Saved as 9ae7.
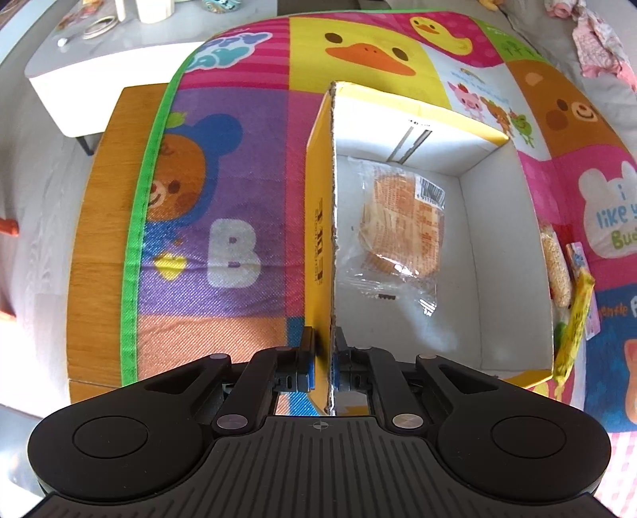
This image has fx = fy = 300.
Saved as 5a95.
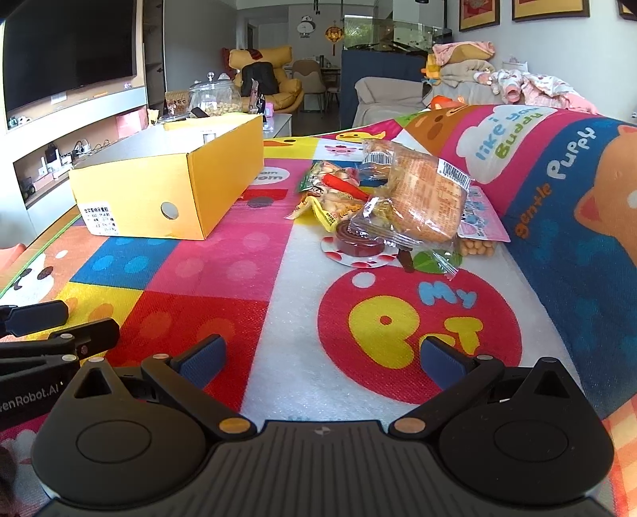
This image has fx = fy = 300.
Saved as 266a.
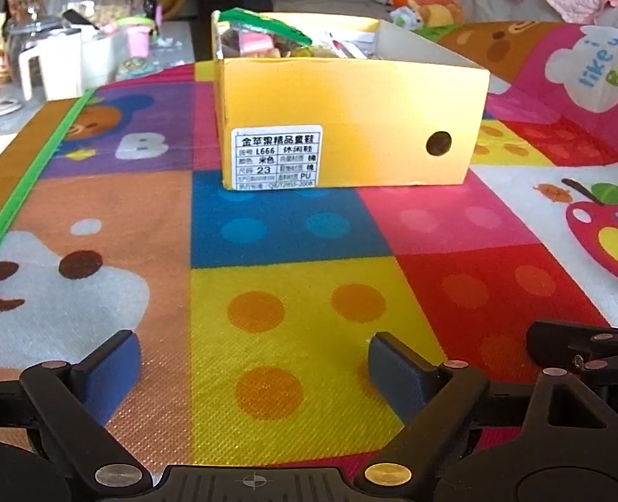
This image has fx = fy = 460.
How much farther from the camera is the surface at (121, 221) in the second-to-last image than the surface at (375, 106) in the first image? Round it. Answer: 6 cm.
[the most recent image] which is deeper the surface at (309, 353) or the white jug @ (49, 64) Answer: The white jug @ (49, 64).
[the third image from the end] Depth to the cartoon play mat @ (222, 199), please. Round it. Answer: 20 cm.
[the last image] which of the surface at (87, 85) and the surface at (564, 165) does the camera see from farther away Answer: The surface at (87, 85).
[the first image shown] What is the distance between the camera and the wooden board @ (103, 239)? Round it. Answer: 18 cm.
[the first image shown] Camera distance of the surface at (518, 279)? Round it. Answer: 18 cm.
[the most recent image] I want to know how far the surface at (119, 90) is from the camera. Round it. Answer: 40 cm.
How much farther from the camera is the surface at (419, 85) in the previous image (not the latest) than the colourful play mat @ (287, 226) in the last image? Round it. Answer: 164 cm.
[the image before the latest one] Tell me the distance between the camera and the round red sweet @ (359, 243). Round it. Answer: 21 cm.
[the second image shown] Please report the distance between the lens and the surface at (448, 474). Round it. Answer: 4 cm.
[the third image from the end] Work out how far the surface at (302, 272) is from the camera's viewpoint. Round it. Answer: 20 cm.
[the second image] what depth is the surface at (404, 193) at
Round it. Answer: 20 cm.
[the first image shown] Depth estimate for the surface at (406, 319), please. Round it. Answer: 19 cm.
